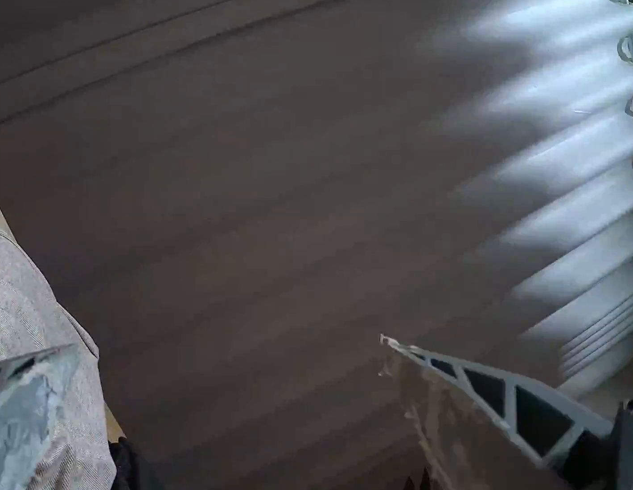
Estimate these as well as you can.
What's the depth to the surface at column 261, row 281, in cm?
120.5

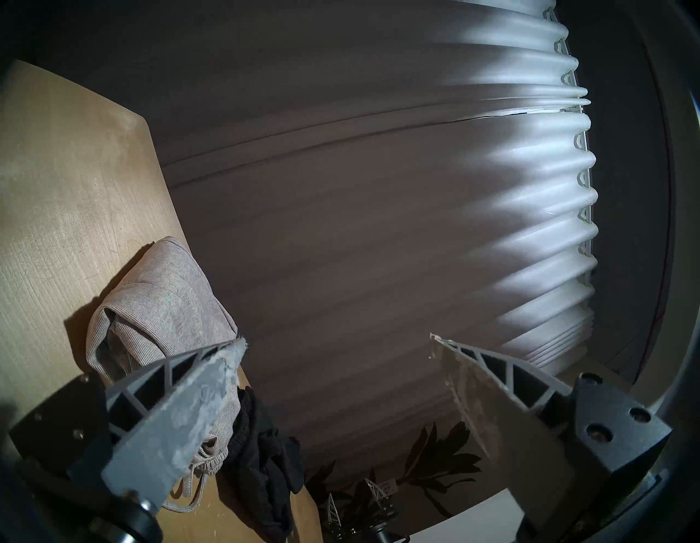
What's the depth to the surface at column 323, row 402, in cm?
129.3

